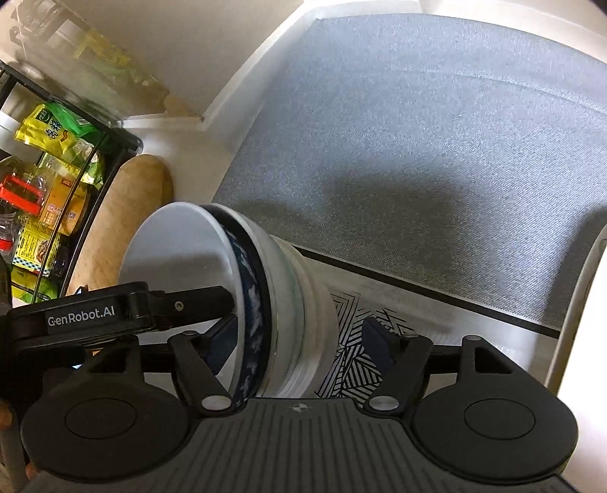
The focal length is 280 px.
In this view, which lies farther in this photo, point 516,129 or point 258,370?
point 516,129

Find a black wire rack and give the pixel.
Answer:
[49,190]

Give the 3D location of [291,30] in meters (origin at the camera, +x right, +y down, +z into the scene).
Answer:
(-0.011, -0.268, 0.261)

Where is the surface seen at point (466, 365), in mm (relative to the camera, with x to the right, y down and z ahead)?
(49, 32, 69)

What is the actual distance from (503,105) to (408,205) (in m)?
0.129

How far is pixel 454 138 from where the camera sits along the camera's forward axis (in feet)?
0.592

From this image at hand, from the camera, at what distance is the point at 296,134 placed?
9.86 inches

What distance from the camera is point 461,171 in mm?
172

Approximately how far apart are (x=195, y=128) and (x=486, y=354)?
30.0 centimetres

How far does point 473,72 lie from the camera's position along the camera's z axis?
18.3 centimetres

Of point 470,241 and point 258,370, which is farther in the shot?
point 470,241

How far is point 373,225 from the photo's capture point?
193mm

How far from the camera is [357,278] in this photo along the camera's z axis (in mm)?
187

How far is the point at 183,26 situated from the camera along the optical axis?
0.186 m

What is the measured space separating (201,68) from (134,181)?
0.226 m

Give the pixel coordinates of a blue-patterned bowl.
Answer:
(252,302)

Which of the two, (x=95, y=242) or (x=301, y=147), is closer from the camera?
(x=301, y=147)

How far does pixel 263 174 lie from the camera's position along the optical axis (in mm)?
252

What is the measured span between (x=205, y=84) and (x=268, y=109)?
0.073 metres
